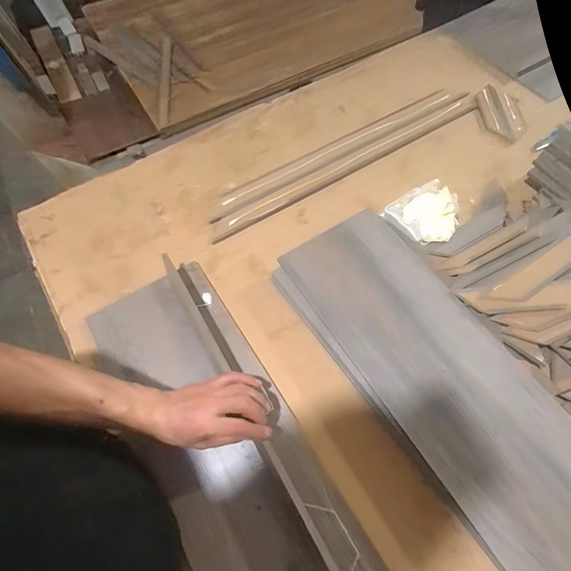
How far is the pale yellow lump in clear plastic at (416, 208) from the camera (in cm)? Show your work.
Edges: (397, 199), (449, 239)
Real size ≈ 11.9 cm
Size in pixels = √((449 - 397)² + (239 - 199)²) = 66 px
Focal length ≈ 330 px
Depth = focal length · real size / size in pixels = 330 · 11.9 / 66 = 59.5 cm
